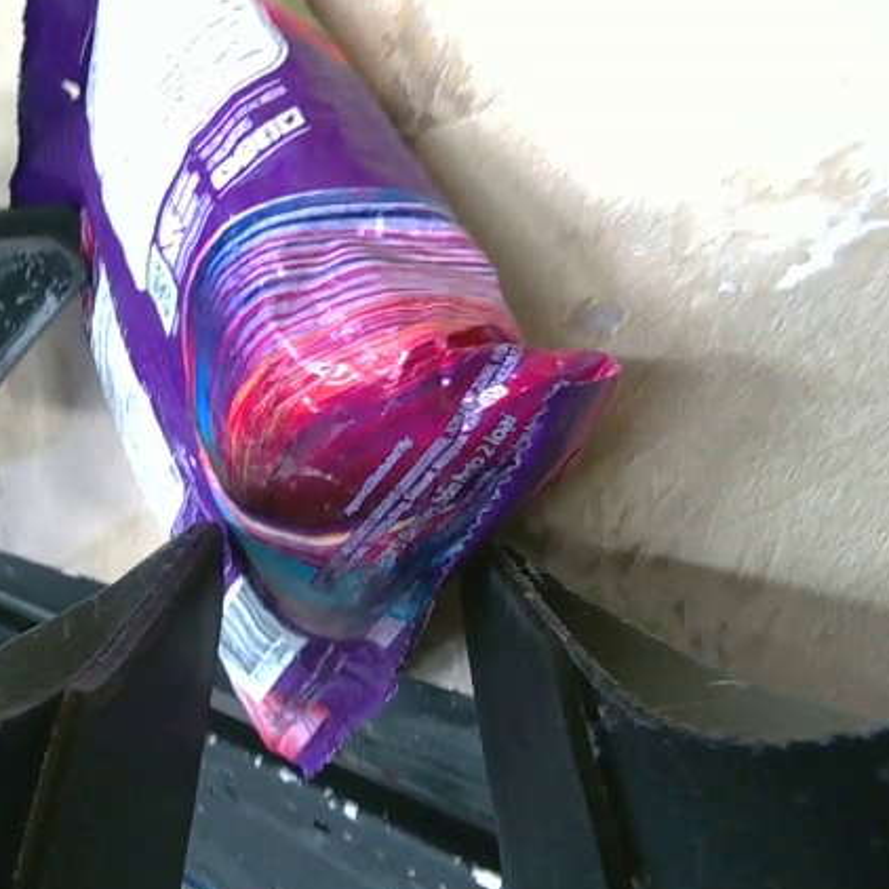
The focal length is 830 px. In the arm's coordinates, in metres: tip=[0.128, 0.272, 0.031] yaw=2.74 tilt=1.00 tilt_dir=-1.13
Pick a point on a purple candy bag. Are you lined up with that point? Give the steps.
Purple candy bag: pixel (323, 384)
Spot straight below the gripper: (339, 544)
Gap right in the image ≈ 0.021 m
Gap up in the image ≈ 0.035 m
Image right, in the arm's axes = (cos(yaw), sin(yaw)) = (cos(2.74), sin(2.74)) = (-0.920, 0.391)
Image up, in the arm's axes = (-sin(yaw), cos(yaw)) = (-0.391, -0.920)
Move = gap right × image right + gap up × image up = 0.021 × (-0.920, 0.391) + 0.035 × (-0.391, -0.920) = (-0.033, -0.024) m
New position = tip + move = (0.128, 0.272) + (-0.033, -0.024) = (0.095, 0.248) m
Distance to move = √((-0.033)² + (-0.024)²) = 0.041 m
Lined up (within 0.02 m)? 0.041 ≥ 0.02, so no
